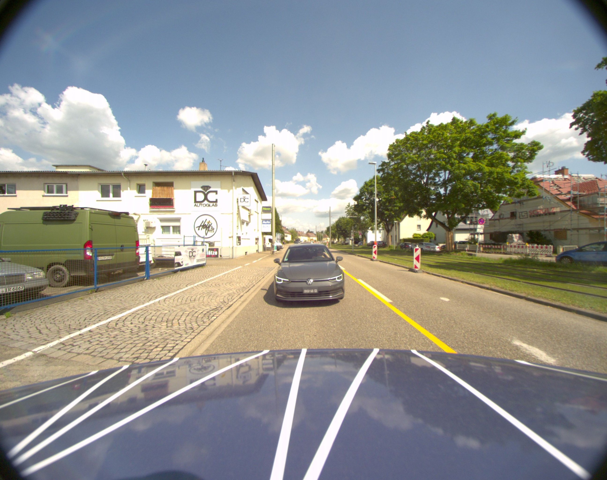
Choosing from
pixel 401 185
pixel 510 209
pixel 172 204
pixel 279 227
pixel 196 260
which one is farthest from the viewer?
pixel 279 227

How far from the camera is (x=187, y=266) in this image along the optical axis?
10.6 meters

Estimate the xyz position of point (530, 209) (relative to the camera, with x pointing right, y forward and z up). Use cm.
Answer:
(2828, 2676, 406)

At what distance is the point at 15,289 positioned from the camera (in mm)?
4418

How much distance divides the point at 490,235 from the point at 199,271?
136 feet

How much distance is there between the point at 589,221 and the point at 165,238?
135 ft

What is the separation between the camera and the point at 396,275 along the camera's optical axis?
9.86 metres

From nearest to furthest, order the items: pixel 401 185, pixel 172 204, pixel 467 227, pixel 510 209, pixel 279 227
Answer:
1. pixel 172 204
2. pixel 401 185
3. pixel 510 209
4. pixel 467 227
5. pixel 279 227

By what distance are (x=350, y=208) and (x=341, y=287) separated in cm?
5357

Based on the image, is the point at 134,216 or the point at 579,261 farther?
the point at 134,216

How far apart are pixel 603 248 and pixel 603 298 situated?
8.66m

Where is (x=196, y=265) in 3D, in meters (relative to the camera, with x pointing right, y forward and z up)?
(-5.86, 11.55, -1.25)

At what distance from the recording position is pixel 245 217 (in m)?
20.6

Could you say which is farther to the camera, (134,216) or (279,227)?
(279,227)

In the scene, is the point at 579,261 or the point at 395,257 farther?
the point at 395,257

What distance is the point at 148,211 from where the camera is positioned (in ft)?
58.6

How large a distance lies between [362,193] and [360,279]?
33.4 meters

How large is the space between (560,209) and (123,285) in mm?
39593

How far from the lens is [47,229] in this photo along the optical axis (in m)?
6.66

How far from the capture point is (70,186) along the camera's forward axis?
17.9m

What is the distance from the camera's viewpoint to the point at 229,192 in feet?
58.5

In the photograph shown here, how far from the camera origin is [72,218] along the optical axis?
658cm

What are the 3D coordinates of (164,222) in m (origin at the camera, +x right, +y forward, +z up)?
(-11.90, 18.11, 1.71)
